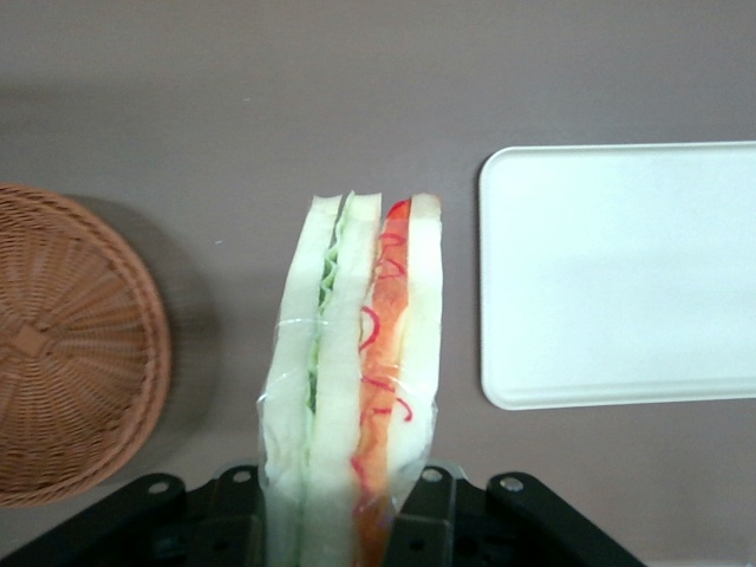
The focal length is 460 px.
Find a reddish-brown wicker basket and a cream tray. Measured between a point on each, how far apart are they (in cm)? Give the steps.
Reddish-brown wicker basket: pixel (65, 356), depth ≈ 44.4 cm
Cream tray: pixel (626, 272), depth ≈ 47.3 cm
Gap across the image ≈ 56.9 cm
Depth gap = 47.3 − 44.4 = 2.9 cm
Total distance = √(gap across the image² + depth gap²) = √(56.9² + 2.9²) = 57.0 cm
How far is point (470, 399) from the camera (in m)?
0.481
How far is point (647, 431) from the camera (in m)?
0.492
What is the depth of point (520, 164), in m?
0.457
